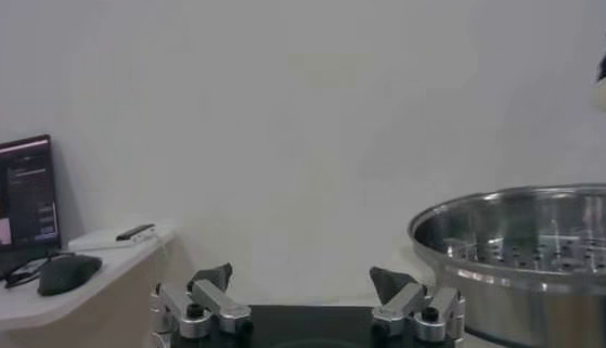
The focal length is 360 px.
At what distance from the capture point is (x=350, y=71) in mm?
682

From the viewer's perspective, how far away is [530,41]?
62.8cm

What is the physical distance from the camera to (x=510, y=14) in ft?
2.065

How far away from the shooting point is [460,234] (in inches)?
20.01

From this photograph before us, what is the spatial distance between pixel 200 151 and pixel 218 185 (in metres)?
0.082

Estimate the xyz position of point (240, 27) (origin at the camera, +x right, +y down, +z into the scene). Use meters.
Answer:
(-0.124, -0.287, 0.703)

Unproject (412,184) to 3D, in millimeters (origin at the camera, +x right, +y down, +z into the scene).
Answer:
(209, 21, 692)

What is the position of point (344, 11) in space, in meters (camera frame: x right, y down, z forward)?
(0.076, -0.301, 0.673)

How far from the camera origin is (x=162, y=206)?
769mm

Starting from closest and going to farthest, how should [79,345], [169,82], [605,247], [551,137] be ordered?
[605,247] < [551,137] < [169,82] < [79,345]

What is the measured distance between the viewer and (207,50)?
71.7 cm

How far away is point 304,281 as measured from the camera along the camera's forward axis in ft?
2.453

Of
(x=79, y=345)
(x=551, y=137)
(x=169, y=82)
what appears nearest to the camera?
(x=551, y=137)

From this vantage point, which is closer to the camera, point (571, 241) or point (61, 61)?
point (571, 241)

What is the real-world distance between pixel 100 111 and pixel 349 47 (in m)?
0.547

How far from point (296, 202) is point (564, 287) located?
1.663 ft

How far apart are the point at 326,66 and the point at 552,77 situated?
1.272 feet

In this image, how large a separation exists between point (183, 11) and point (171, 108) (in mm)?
196

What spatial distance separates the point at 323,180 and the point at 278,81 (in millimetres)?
214

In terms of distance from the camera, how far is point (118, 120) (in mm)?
759

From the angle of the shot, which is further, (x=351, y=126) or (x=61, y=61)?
(x=61, y=61)

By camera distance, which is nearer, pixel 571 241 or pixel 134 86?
pixel 571 241

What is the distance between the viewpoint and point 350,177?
70.7cm
